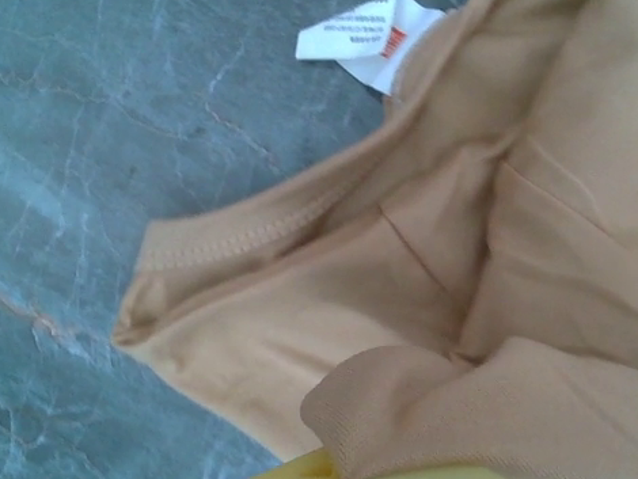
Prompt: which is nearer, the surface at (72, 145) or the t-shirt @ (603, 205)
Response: The t-shirt @ (603, 205).

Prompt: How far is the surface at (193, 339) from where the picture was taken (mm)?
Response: Around 158 mm.

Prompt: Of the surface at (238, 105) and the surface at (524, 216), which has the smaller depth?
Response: The surface at (524, 216).

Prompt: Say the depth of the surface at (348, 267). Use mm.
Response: Around 148 mm.

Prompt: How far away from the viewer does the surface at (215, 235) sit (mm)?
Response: Around 151 mm.

